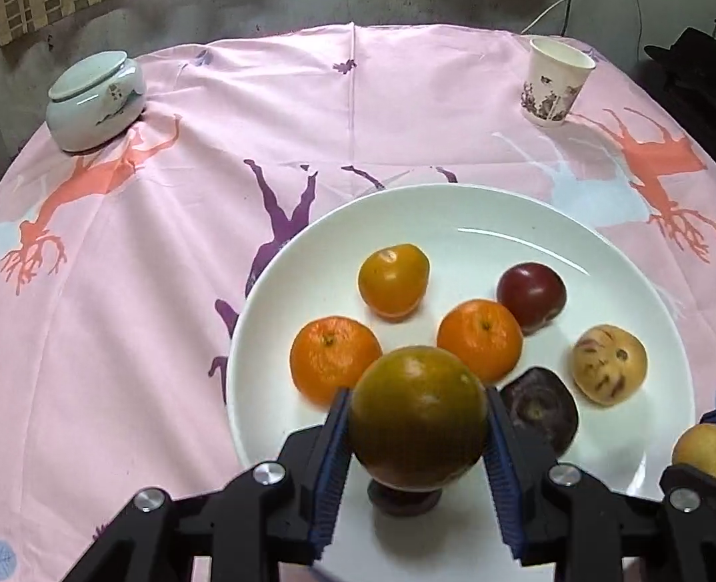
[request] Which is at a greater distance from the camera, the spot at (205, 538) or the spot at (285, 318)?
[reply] The spot at (285, 318)
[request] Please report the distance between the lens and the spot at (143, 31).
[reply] 0.831 meters
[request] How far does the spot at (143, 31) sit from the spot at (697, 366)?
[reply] 1.279 meters
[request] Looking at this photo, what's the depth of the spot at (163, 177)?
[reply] 0.337 meters
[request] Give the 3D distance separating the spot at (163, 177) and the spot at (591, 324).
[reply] 0.366 meters
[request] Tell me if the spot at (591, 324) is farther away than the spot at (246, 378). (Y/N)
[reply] Y
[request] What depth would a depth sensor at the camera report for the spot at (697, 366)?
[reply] 0.208 meters
